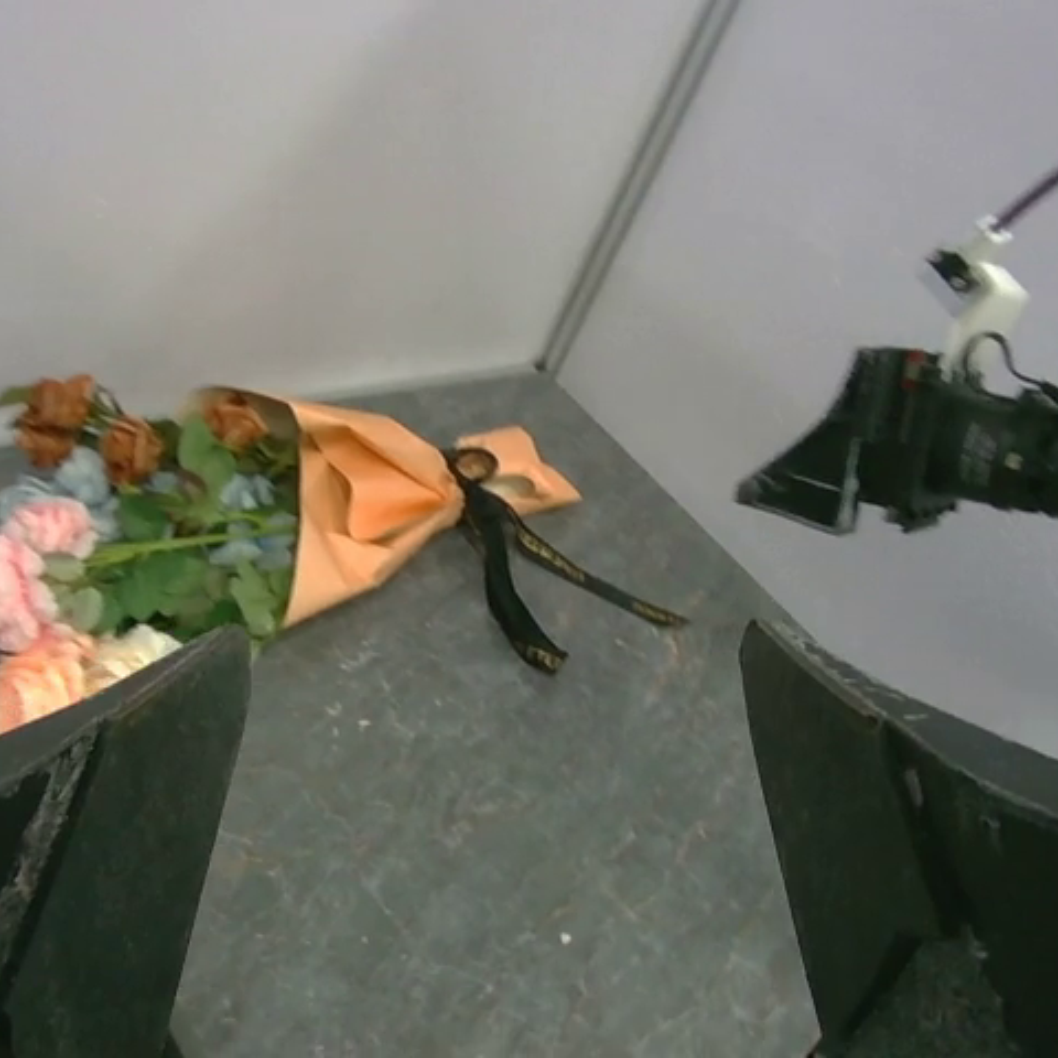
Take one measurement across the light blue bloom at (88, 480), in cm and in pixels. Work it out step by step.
Actual span: about 3.7 cm
Edges: (67, 461), (106, 496)
Span in pixels = sqrt((106 - 67)^2 + (496 - 461)^2) = 52 px
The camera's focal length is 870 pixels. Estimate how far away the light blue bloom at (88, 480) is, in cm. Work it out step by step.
Depth = focal length * actual span / span in pixels = 870 * 3.7 / 52 = 61.9 cm
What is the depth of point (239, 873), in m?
0.522
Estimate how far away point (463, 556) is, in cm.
79.6
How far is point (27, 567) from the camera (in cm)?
50.1
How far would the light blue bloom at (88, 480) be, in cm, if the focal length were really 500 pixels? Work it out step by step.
Depth = focal length * actual span / span in pixels = 500 * 3.7 / 52 = 35.6 cm
